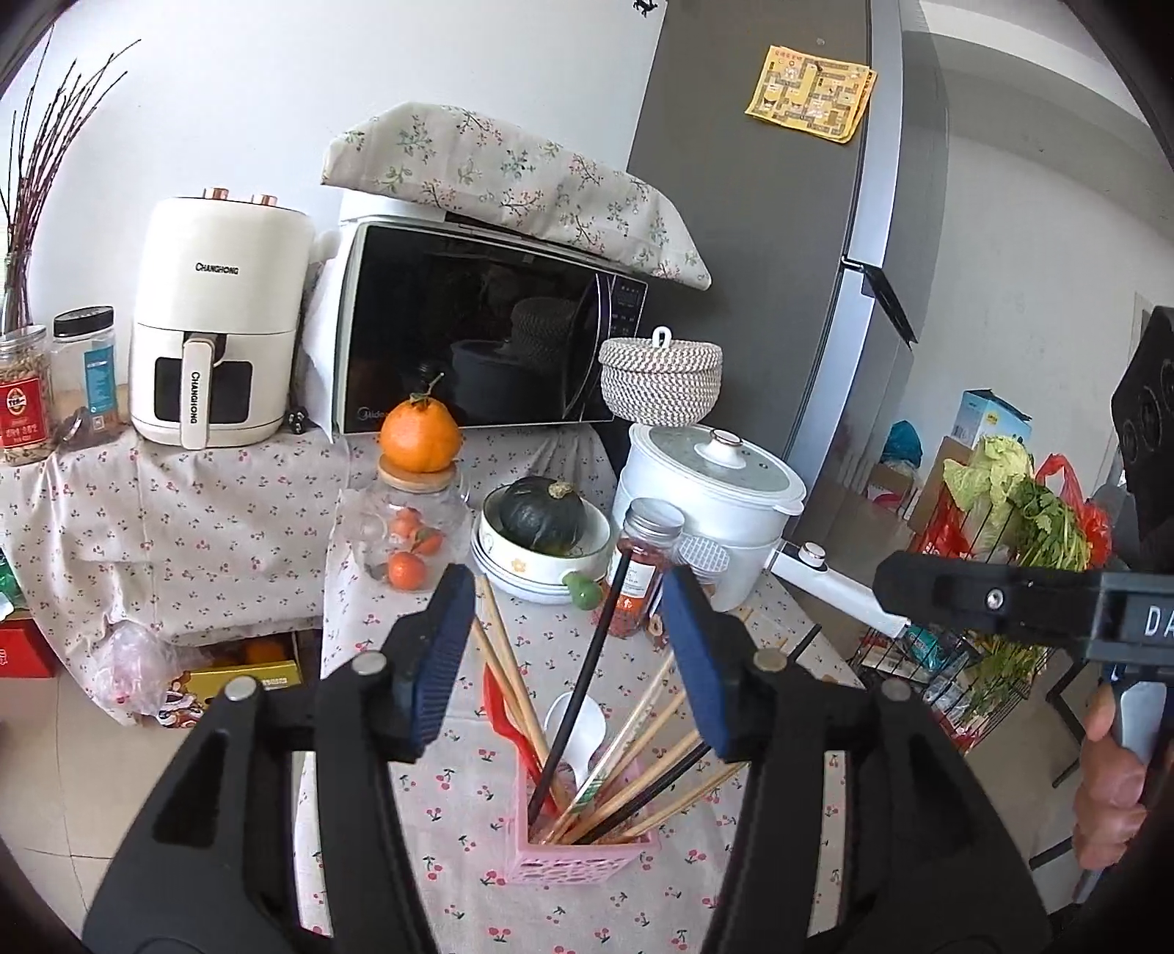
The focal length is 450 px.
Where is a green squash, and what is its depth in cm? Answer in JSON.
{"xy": [540, 511], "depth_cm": 48.0}
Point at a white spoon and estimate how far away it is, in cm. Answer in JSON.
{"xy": [588, 733], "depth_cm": 22.2}
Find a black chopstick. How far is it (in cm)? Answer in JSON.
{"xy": [540, 800], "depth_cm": 18.9}
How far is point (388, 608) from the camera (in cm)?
41.1
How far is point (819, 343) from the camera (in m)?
0.638
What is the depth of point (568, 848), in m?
0.165
